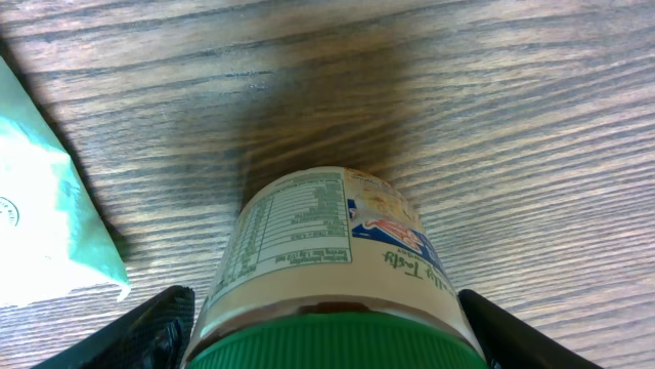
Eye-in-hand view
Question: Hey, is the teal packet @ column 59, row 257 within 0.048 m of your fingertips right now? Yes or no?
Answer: no

